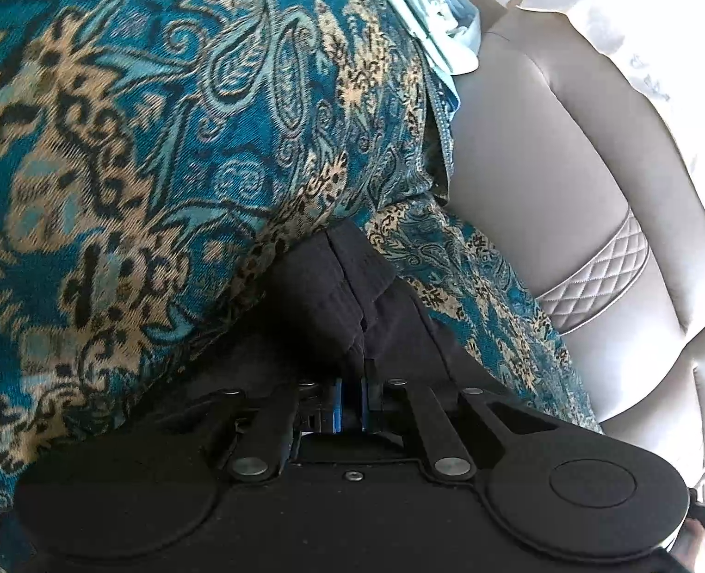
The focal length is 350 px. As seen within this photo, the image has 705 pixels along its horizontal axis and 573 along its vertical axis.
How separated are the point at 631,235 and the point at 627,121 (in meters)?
0.175

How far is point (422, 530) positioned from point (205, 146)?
0.128 metres

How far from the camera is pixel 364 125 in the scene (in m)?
0.221

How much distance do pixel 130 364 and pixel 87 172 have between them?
6.9cm

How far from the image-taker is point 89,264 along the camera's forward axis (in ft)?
0.264

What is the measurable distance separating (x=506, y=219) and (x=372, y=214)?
25.8cm

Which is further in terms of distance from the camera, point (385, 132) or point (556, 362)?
point (556, 362)

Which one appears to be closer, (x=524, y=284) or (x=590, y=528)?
(x=590, y=528)

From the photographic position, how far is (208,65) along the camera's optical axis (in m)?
0.098

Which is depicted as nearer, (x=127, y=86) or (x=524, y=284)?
(x=127, y=86)

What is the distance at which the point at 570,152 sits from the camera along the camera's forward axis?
38.5 centimetres

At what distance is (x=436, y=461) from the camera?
0.059 m

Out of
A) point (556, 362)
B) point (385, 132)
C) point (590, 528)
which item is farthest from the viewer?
point (556, 362)

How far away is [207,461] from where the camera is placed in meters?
0.059

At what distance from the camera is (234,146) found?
123mm

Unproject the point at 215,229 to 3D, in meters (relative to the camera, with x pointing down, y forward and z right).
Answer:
(-0.022, 0.128, -0.054)

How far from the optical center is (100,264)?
0.085 meters

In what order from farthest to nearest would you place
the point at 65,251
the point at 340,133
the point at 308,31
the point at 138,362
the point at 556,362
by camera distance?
1. the point at 556,362
2. the point at 340,133
3. the point at 308,31
4. the point at 138,362
5. the point at 65,251

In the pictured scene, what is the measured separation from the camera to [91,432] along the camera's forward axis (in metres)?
0.095

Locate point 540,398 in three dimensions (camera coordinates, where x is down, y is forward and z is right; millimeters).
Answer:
(126, 330, 210)

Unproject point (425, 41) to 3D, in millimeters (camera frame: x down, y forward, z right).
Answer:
(-261, 295, 78)

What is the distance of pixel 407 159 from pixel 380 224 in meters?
0.065

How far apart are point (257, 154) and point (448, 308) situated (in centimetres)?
21.6
